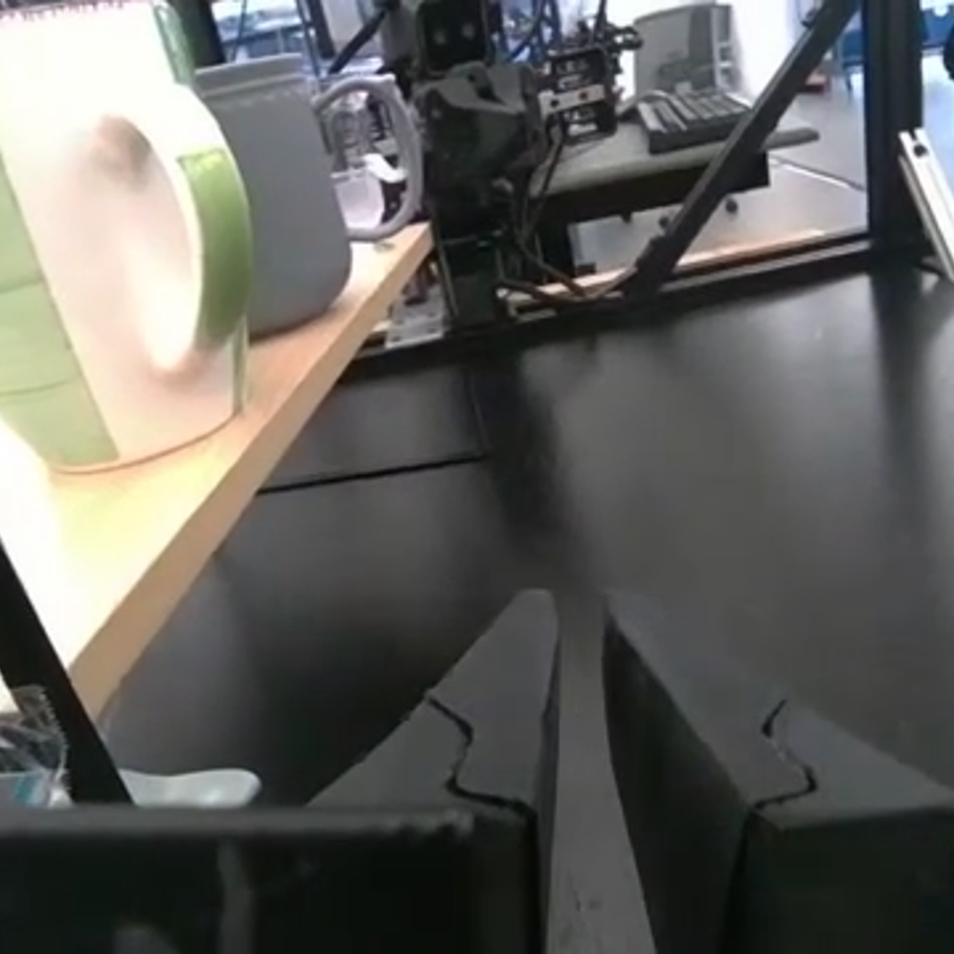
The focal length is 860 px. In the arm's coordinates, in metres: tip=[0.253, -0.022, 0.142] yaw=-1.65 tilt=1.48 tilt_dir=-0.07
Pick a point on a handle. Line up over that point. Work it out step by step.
Handle: at (173, 123)
Spot straight below the gripper: below the image
Gap right in the image ≈ -0.064 m
Gap up in the image ≈ 0.094 m
Image right, in the arm's axes = (cos(yaw), sin(yaw)) = (cos(-1.65), sin(-1.65)) = (-0.079, -0.997)
Image up, in the arm's axes = (-sin(yaw), cos(yaw)) = (0.997, -0.079)
Move = gap right * image right + gap up * image up = -0.064 * (-0.079, -0.997) + 0.094 * (0.997, -0.079) = (0.099, 0.056) m
New position = tip + move = (0.253, -0.022) + (0.099, 0.056) = (0.352, 0.034) m
Distance to move = sqrt(0.099^2 + 0.056^2) = 0.114 m
Already lined up (within 0.02 m)? 0.114 >= 0.02, so no
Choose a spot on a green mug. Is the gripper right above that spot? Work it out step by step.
Green mug: at (14, 133)
Spot straight below the gripper: below the image
Gap right in the image ≈ -0.095 m
Gap up in the image ≈ 0.093 m
Image right, in the arm's axes = (cos(yaw), sin(yaw)) = (cos(-1.65), sin(-1.65)) = (-0.079, -0.997)
Image up, in the arm's axes = (-sin(yaw), cos(yaw)) = (0.997, -0.079)
Move = gap right * image right + gap up * image up = -0.095 * (-0.079, -0.997) + 0.093 * (0.997, -0.079) = (0.100, 0.087) m
New position = tip + move = (0.253, -0.022) + (0.100, 0.087) = (0.353, 0.065) m
Distance to move = sqrt(0.100^2 + 0.087^2) = 0.133 m
Lined up (within 0.02 m)? 0.133 >= 0.02, so no
